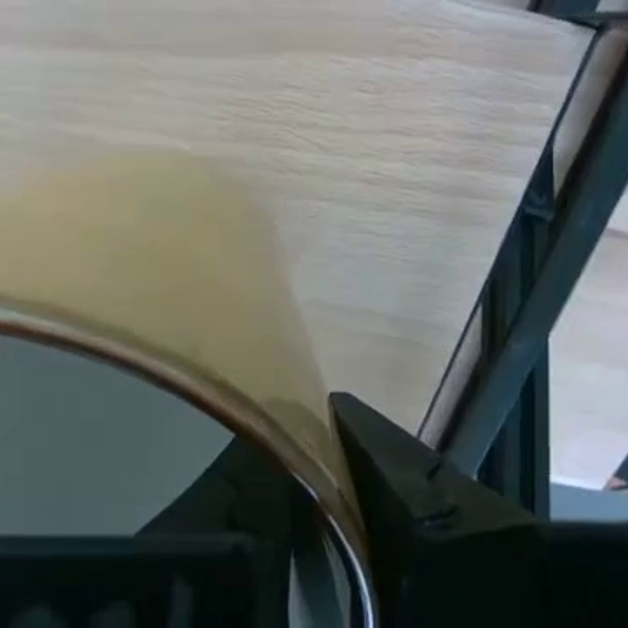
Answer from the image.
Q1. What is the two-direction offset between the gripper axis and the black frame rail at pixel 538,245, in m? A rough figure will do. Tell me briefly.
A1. Go 0.06 metres to the right and 0.02 metres up.

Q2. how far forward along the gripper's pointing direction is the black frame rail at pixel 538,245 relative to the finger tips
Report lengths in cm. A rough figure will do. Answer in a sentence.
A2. Depth-wise, along the approach, the black frame rail at pixel 538,245 lies in front of the fingers by 5 centimetres.

